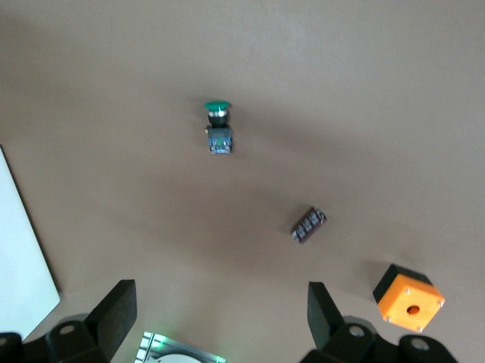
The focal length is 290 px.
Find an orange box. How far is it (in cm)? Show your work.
Location: (407, 297)
Opposite edges: (391, 323), (423, 274)
Apparent size = √((423 - 391)² + (323 - 274)²) = 59 px
Physical size ≈ 10.6 cm
Distance from the camera = focal length · physical size / apparent size = 290 · 10.6 / 59 = 52.1 cm
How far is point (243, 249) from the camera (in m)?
0.556
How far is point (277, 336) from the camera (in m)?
0.626
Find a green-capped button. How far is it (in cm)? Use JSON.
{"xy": [218, 128], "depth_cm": 45.2}
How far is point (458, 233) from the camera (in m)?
0.501
